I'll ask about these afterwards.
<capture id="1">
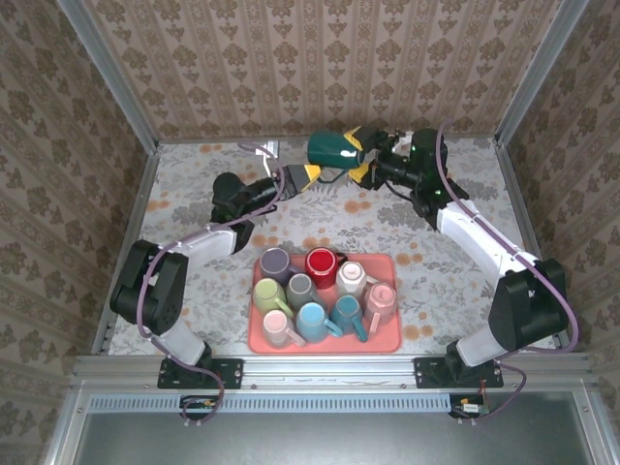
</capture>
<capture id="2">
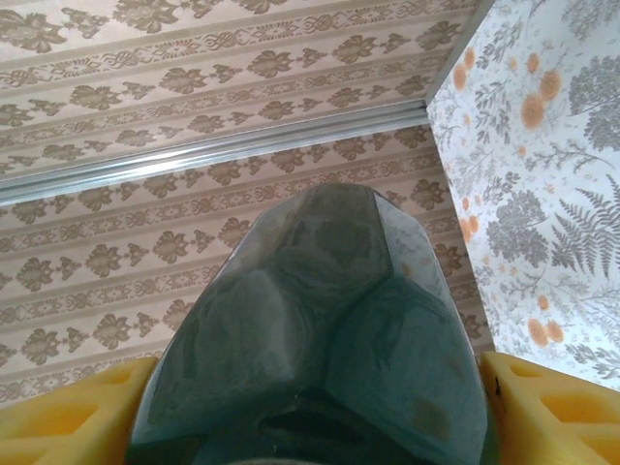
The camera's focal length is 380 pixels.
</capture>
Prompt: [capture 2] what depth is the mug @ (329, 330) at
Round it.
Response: Looks like 7 cm.

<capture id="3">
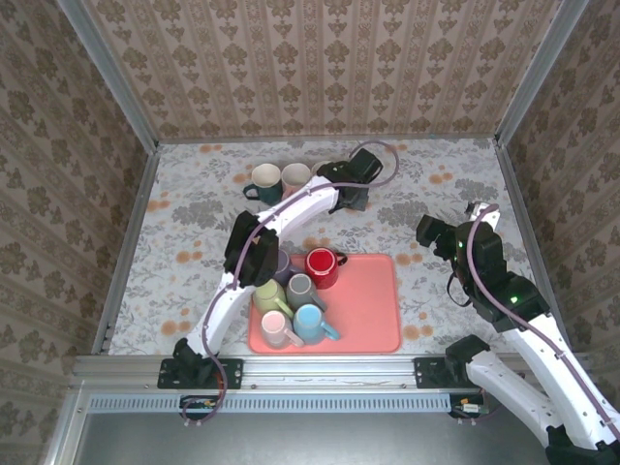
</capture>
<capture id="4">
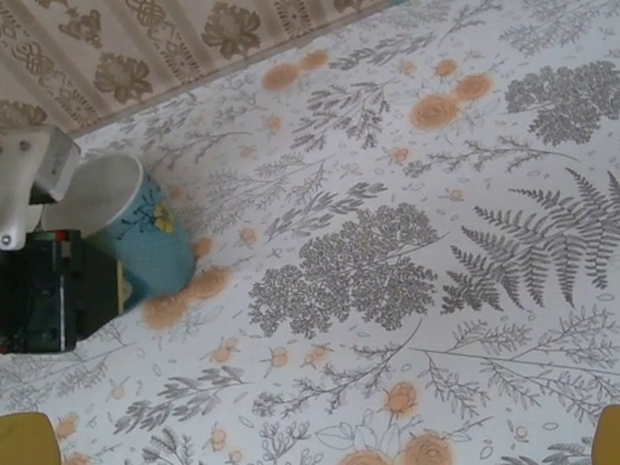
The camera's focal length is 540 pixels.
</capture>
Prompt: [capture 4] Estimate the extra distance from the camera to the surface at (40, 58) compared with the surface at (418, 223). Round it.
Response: 18 cm more distance.

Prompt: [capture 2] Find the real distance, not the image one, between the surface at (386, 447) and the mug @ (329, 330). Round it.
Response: I'd say 2 cm.

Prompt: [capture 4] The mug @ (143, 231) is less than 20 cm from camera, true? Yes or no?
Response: No

